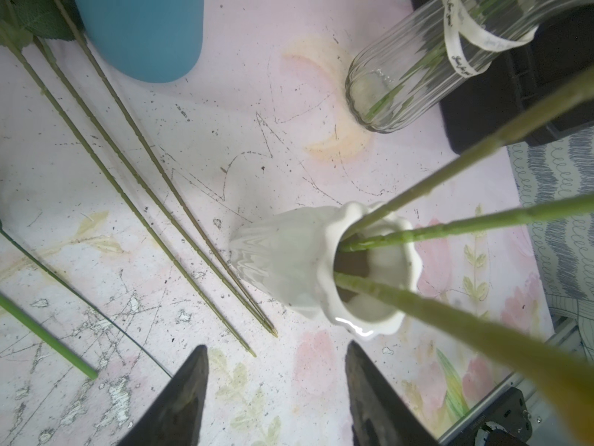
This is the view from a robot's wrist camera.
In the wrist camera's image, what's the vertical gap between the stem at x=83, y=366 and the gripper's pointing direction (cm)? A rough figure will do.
Approximately 11 cm down.

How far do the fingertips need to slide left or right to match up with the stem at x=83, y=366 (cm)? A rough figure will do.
That's 16 cm left.

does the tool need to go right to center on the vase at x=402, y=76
yes

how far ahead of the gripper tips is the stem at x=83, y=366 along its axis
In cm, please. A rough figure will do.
Around 7 cm forward.

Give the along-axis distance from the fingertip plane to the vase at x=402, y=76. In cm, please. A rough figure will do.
Looks like 23 cm.

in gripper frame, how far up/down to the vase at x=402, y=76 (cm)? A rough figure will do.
It's 9 cm up.

